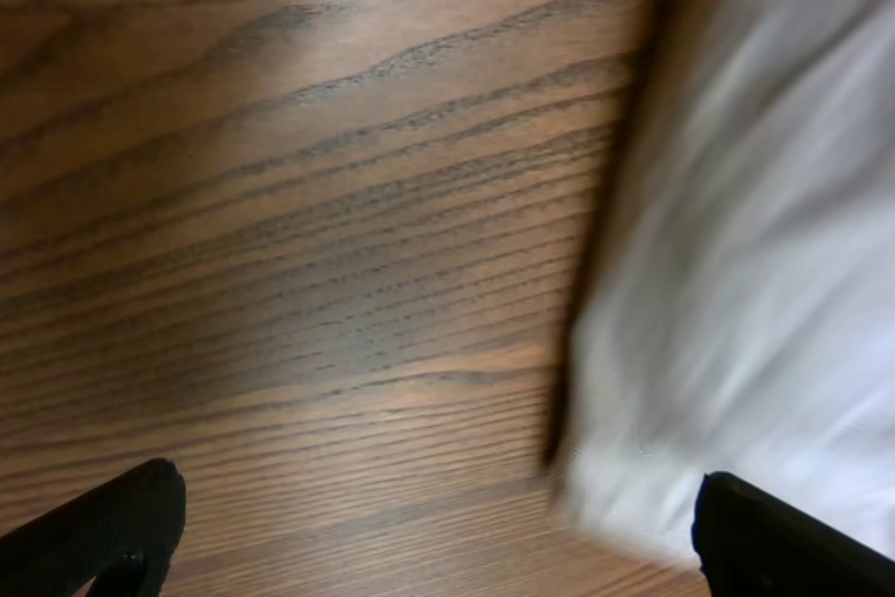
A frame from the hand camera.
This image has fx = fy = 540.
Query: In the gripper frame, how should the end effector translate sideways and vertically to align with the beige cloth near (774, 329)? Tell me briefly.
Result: The gripper should go 15.1 cm right and 4.6 cm down.
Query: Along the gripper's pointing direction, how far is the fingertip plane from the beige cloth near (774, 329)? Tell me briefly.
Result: Estimated 14.2 cm.
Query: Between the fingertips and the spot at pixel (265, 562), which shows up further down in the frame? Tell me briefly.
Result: In the frame, the spot at pixel (265, 562) appears further down.
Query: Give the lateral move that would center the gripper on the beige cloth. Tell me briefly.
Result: That's 15.1 cm right.
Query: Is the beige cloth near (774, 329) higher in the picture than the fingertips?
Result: Yes.
